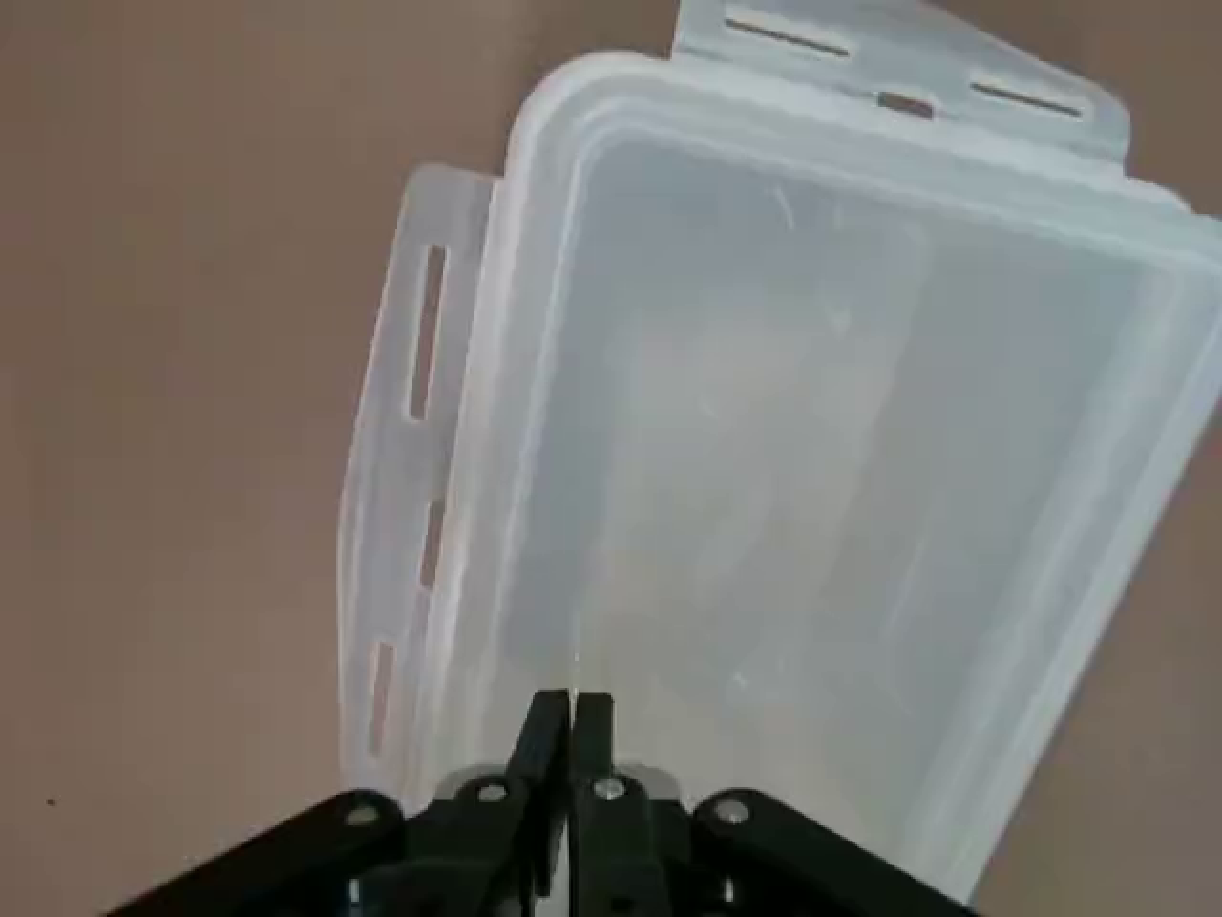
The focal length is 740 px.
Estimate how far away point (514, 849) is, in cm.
10.4
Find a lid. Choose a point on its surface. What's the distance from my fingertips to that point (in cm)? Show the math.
Where the fingertips would meet: at (573, 721), depth ~ 15.6 cm
Lid: at (823, 478), depth ~ 28.3 cm
Forward = object depth - fingertip depth = 28.3 - 15.6 = 12.7 cm
Right of the fingertips ~ 8.9 cm
Down from the fingertips ~ -4.8 cm
Straight-line distance = sqrt(forward**2 + right**2 + down**2) = sqrt(12.7**2 + 8.9**2 + (-4.8)**2) = 16.2 cm
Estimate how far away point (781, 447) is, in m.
0.278
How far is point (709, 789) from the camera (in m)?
0.315
